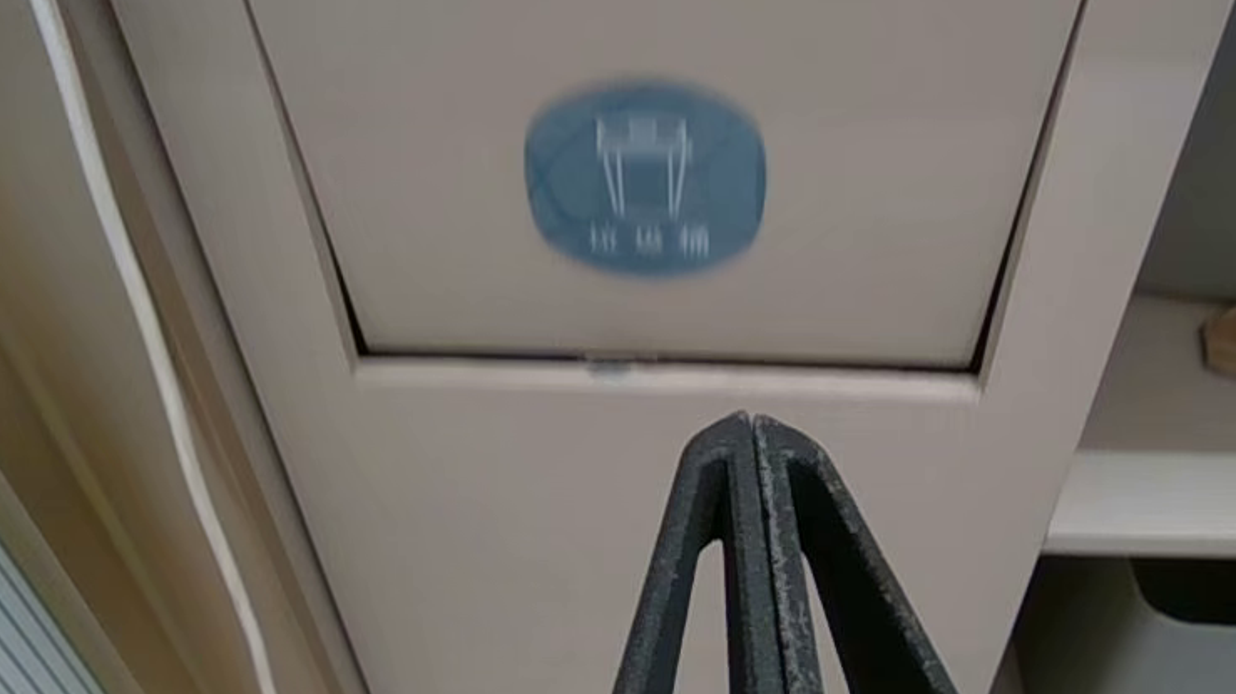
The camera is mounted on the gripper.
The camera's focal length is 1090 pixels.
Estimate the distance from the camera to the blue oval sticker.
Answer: It's roughly 0.449 m from the lens.
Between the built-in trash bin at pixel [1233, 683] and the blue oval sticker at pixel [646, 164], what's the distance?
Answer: Around 0.562 m.
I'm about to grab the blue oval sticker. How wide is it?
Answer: Best guess: 0.100 m.
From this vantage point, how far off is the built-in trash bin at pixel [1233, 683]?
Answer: That's 0.741 m.
